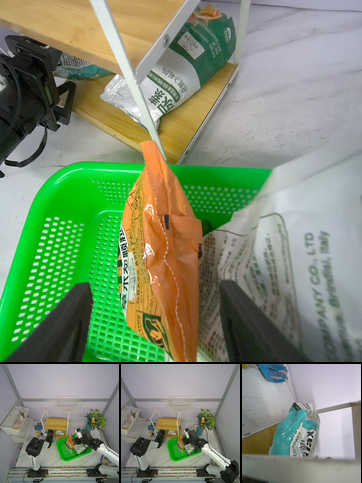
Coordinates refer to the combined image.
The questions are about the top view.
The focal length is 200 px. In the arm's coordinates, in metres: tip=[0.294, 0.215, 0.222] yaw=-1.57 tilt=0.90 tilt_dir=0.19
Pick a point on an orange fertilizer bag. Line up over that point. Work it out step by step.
Orange fertilizer bag: at (161, 244)
Going straight down, the gripper lands at: (167, 287)
Error right in the image ≈ -0.004 m
Error up in the image ≈ 0.025 m
Image right, in the arm's axes = (cos(yaw), sin(yaw)) = (cos(-1.57), sin(-1.57)) = (0.001, -1.000)
Image up, in the arm's axes = (-sin(yaw), cos(yaw)) = (1.000, 0.001)
Move = error right × image right + error up × image up = -0.004 × (0.001, -1.000) + 0.025 × (1.000, 0.001) = (0.025, 0.004) m
New position = tip + move = (0.294, 0.215) + (0.025, 0.004) = (0.319, 0.219) m
Distance to move = √(0.025² + 0.004²) = 0.025 m
Lined up already (within 0.02 m)? 0.025 ≥ 0.02, so no
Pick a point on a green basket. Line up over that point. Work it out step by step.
Green basket: at (60, 250)
Going straight down, the gripper lands at: (167, 287)
Error right in the image ≈ -0.167 m
Error up in the image ≈ 0.034 m
Image right, in the arm's axes = (cos(yaw), sin(yaw)) = (cos(-1.57), sin(-1.57)) = (0.001, -1.000)
Image up, in the arm's axes = (-sin(yaw), cos(yaw)) = (1.000, 0.001)
Move = error right × image right + error up × image up = -0.167 × (0.001, -1.000) + 0.034 × (1.000, 0.001) = (0.034, 0.167) m
New position = tip + move = (0.294, 0.215) + (0.034, 0.167) = (0.328, 0.382) m
Distance to move = √(0.034² + 0.167²) = 0.170 m
Lined up already (within 0.02 m)? 0.170 ≥ 0.02, so no
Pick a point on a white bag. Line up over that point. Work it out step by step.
White bag: at (335, 267)
Going straight down, the gripper lands at: (167, 287)
Error right in the image ≈ 0.064 m
Error up in the image ≈ 0.010 m
Image right, in the arm's axes = (cos(yaw), sin(yaw)) = (cos(-1.57), sin(-1.57)) = (0.001, -1.000)
Image up, in the arm's axes = (-sin(yaw), cos(yaw)) = (1.000, 0.001)
Move = error right × image right + error up × image up = 0.064 × (0.001, -1.000) + 0.010 × (1.000, 0.001) = (0.010, -0.064) m
New position = tip + move = (0.294, 0.215) + (0.010, -0.064) = (0.304, 0.151) m
Distance to move = √(0.010² + (-0.064)²) = 0.065 m
Lined up already (within 0.02 m)? 0.065 ≥ 0.02, so no
